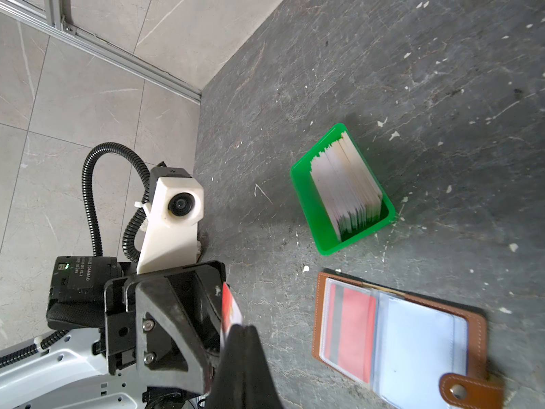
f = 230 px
Which is closer to the camera if you compare the green tray seen at (301,197) and the surface at (107,260)?
A: the surface at (107,260) B: the green tray seen at (301,197)
A
How far back from the lens is the red card seen at (352,329)?
A: 13.1 cm B: 27.7 cm
B
Can you tell how far the surface at (110,126) is from the camera?
A: 137.3 cm B: 65.1 cm
B
The surface at (320,218) is how far from the camera?
A: 3.2 cm B: 31.3 cm C: 14.6 cm D: 6.8 cm
B
Which is further into the scene, the surface at (107,385) or the surface at (16,381)?
A: the surface at (16,381) B: the surface at (107,385)
B
